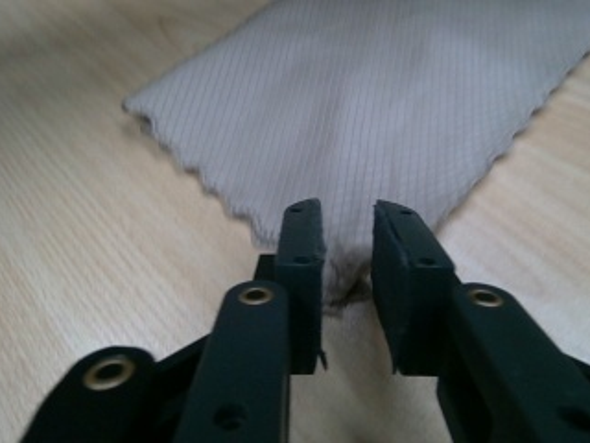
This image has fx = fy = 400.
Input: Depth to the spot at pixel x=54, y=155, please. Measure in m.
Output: 0.157 metres.
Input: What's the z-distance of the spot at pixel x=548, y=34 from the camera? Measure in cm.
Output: 16.3 centimetres.
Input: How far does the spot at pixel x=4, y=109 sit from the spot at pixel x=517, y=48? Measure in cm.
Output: 21.7 centimetres.
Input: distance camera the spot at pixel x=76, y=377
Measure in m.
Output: 0.057 metres.
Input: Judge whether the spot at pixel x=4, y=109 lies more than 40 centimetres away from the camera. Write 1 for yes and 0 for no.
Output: 0
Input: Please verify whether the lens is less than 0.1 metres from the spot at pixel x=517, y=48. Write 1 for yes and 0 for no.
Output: 0
